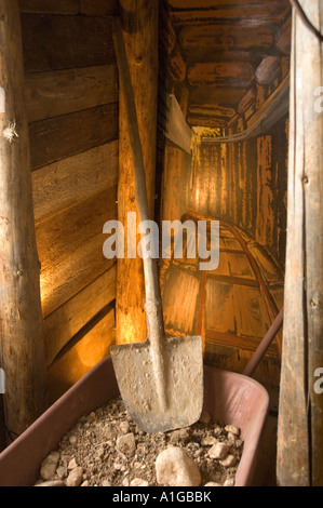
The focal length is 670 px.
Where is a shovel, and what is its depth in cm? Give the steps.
Position in the image: (157, 359)
Edges: (118, 18), (166, 430)
Apparent size = √((166 − 118)² + (430 − 18)²) = 415 px
Physical size ≈ 137.1 cm
Distance from the camera = focal length × physical size ÷ apparent size = 670 × 137.1 ÷ 415 = 221.3 cm
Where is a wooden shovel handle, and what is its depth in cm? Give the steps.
Position in the image: (138, 189)
Edges: (116, 17), (158, 348)
Apparent size = √((158 − 116)² + (348 − 17)²) = 334 px
Physical size ≈ 113.2 cm
Distance from the camera = focal length × physical size ÷ apparent size = 670 × 113.2 ÷ 334 = 227.1 cm
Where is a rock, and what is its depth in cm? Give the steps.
Position in the image: (176, 468)
Edges: (157, 457), (200, 481)
Apparent size = √((200 − 157)² + (481 − 457)²) = 49 px
Physical size ≈ 14.3 cm
Distance from the camera = focal length × physical size ÷ apparent size = 670 × 14.3 ÷ 49 = 195.5 cm
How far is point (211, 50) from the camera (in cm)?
234.6
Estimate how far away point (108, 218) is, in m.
2.646
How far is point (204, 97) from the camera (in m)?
2.400
